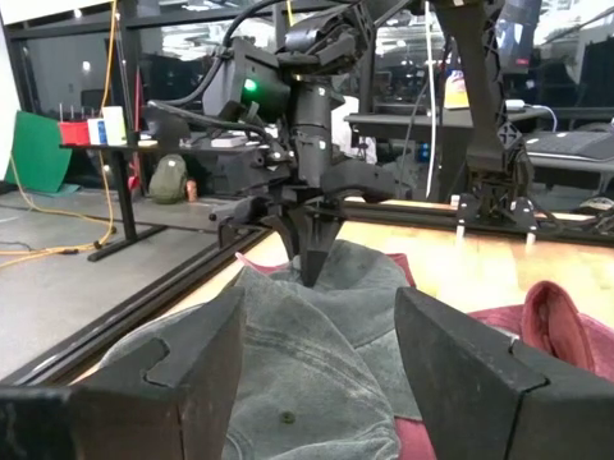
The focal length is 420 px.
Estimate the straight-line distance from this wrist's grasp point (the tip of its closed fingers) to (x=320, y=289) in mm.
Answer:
297

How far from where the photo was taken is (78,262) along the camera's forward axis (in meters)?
2.233

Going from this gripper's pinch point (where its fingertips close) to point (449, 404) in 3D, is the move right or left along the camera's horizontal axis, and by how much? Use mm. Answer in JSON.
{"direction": "right", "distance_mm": 23}

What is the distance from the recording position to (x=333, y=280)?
0.419m

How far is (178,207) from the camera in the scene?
10.533 ft

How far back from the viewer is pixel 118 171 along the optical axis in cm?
241.9

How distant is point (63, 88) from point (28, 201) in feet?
3.257

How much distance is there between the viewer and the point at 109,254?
7.657 ft

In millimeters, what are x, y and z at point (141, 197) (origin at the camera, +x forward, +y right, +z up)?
(3445, -1410, 277)

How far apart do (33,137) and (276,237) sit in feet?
11.661

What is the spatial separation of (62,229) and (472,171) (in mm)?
2818

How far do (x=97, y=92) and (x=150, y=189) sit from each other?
914 millimetres

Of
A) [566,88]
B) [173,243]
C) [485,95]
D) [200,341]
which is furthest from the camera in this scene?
[566,88]

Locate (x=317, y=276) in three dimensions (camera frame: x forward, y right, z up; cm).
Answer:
(40.7, 1.0, -4.6)

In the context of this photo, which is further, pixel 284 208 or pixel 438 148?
pixel 438 148

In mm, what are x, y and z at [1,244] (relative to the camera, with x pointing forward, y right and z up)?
(2453, -1896, -91)

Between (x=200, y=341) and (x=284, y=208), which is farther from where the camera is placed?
(x=284, y=208)

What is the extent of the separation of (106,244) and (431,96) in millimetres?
2073

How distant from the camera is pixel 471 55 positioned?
1.912ft

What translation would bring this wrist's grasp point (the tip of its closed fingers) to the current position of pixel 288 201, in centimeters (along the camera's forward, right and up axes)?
(28.4, -2.3, 4.7)

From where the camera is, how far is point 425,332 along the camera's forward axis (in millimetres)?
89

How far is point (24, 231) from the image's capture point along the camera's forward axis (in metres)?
2.674

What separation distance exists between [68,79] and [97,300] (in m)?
2.424

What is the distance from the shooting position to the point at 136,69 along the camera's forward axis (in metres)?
3.378

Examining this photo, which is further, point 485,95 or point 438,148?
point 438,148

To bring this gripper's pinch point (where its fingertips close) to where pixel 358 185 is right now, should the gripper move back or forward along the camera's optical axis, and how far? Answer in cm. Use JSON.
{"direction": "forward", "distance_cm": 24.7}

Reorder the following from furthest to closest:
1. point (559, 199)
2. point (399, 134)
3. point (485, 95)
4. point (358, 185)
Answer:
point (399, 134) > point (559, 199) > point (485, 95) > point (358, 185)
